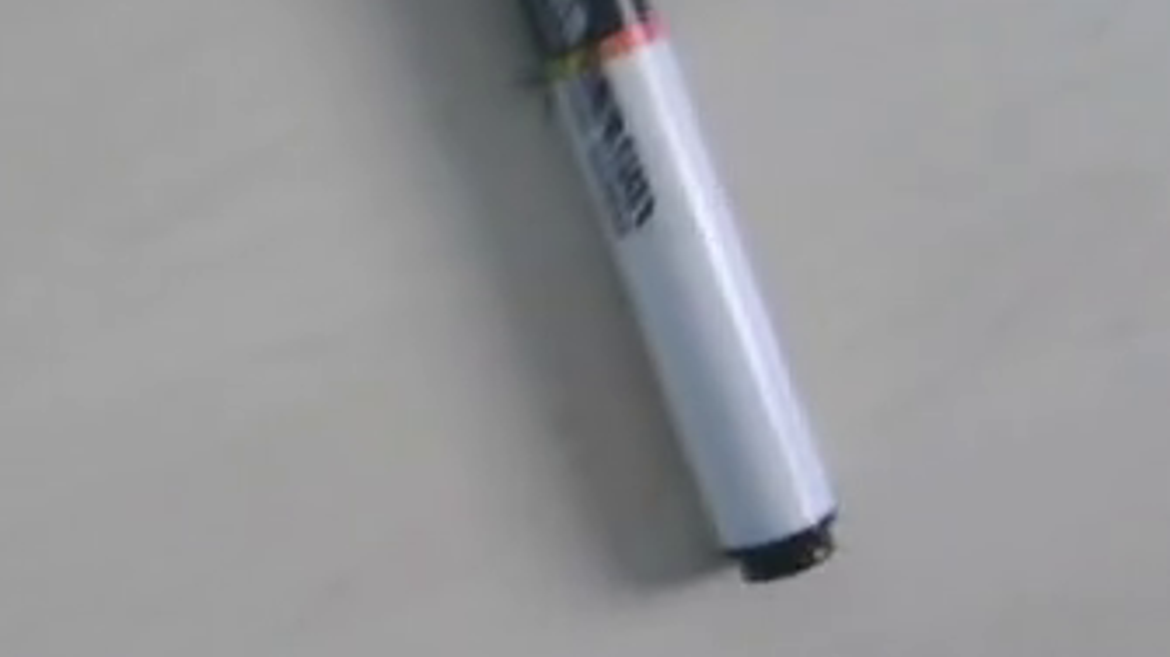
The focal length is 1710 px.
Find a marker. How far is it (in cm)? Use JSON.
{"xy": [637, 172], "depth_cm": 22.1}
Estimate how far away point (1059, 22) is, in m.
0.234
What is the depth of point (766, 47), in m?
0.230
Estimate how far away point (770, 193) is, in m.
0.233
